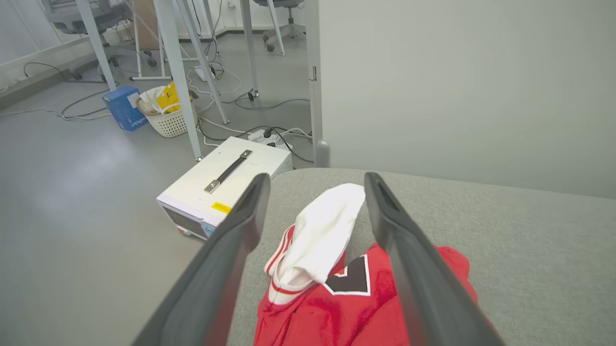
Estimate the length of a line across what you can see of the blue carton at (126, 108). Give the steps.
Actual span ≈ 21.9 cm
Edge pixels: (117, 89), (137, 128)
Span in pixels = √((137 - 117)² + (128 - 89)²) = 44 px
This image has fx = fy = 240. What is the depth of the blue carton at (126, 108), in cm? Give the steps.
Depth = focal length × actual span / span in pixels = 240 × 21.9 / 44 = 119.5 cm
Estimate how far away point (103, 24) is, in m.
1.646
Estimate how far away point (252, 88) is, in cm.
159.6
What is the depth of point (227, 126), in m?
1.262
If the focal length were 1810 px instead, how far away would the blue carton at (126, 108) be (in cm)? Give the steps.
Depth = focal length × actual span / span in pixels = 1810 × 21.9 / 44 = 900.9 cm
